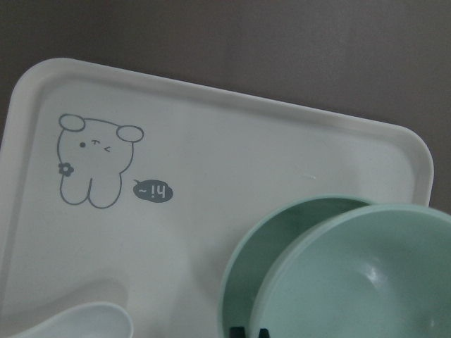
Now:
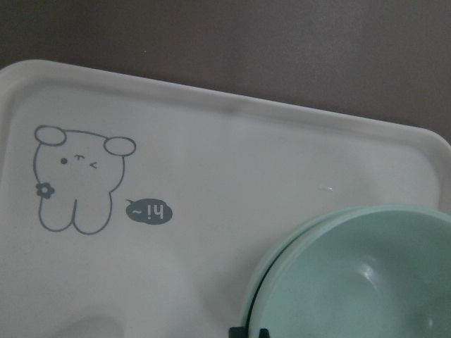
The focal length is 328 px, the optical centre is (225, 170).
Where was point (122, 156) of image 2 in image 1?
[132, 142]
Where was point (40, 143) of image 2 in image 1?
[63, 129]
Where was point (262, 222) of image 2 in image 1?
[251, 204]
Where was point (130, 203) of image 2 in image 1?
[136, 183]
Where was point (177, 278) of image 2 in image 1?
[176, 249]
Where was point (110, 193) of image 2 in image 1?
[121, 174]
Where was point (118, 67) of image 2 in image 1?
[130, 66]
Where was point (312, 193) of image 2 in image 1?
[297, 180]
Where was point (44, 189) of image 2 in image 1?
[65, 168]
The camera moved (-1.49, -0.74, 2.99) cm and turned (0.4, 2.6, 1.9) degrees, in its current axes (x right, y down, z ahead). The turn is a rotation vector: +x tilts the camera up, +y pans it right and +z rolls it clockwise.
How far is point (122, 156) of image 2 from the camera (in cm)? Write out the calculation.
Match in image 1: (132, 142)
Lens distortion: small
With the camera's turn undone = (132, 142) rotated by (-0.4, -2.6, -1.9) degrees = (115, 147)
Shift in y = 147 − 156 = -9 px, too small to triangulate
Depth ≈ 20.5 cm
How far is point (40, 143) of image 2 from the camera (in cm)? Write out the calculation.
Match in image 1: (63, 129)
Lens distortion: small
With the camera's turn undone = (63, 129) rotated by (-0.4, -2.6, -1.9) degrees = (43, 136)
Shift in y = 136 − 143 = -7 px, too small to triangulate
Depth ≈ 19.9 cm
